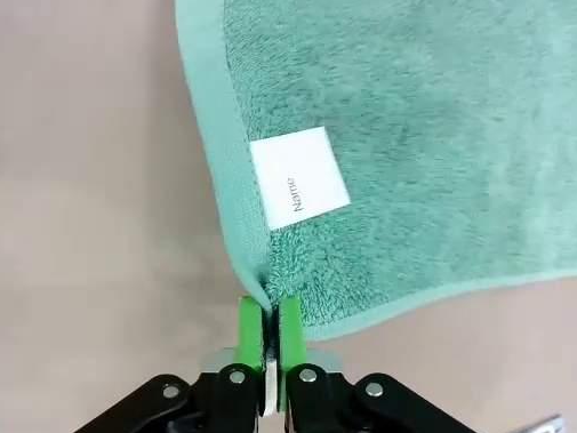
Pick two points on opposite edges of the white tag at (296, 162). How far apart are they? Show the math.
Actual size ≈ 3.8 cm
Edges: (290, 133), (309, 217)
Apparent size = √((309 − 290)² + (217 − 133)²) = 86 px
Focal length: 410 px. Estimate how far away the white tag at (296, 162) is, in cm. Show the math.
Depth = focal length × actual size / apparent size = 410 × 3.8 / 86 = 18.1 cm
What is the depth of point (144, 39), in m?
0.155
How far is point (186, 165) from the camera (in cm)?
17.7
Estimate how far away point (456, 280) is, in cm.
21.3
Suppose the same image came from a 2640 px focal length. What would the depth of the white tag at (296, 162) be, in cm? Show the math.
Depth = focal length × actual size / apparent size = 2640 × 3.8 / 86 = 116.7 cm
